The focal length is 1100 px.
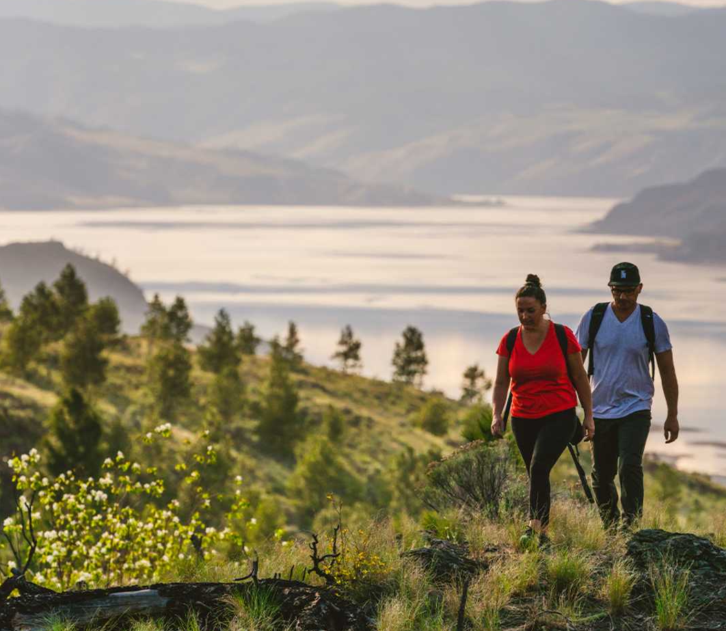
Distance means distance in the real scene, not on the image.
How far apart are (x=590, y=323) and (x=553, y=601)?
340cm

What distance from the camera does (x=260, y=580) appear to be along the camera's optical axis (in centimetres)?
949

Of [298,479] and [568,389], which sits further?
[298,479]

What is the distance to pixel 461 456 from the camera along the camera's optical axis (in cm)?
1435

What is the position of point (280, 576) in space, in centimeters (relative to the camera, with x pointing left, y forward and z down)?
(80, 1066, 254)

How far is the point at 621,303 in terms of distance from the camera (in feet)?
38.7

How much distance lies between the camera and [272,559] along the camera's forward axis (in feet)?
36.8

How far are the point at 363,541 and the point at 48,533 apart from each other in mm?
7670

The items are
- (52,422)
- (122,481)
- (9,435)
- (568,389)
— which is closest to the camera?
(568,389)

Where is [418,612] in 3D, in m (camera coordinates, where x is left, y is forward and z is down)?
(-0.49, 9.59, 2.59)

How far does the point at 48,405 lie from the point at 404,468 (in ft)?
80.9

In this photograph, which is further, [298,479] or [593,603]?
[298,479]

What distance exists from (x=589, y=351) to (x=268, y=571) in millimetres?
4231

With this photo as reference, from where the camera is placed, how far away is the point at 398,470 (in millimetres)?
70190

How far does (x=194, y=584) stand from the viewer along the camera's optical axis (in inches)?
377

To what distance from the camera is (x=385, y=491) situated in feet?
250

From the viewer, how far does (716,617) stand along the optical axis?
377 inches

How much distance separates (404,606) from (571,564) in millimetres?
1714

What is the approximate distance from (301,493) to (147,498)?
13.3m

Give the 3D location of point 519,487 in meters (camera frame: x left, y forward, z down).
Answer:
(-1.92, 13.41, 2.11)

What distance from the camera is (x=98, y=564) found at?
18.5 meters

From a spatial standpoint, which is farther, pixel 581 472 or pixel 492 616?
pixel 581 472

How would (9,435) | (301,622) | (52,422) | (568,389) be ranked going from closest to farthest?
(301,622) → (568,389) → (52,422) → (9,435)
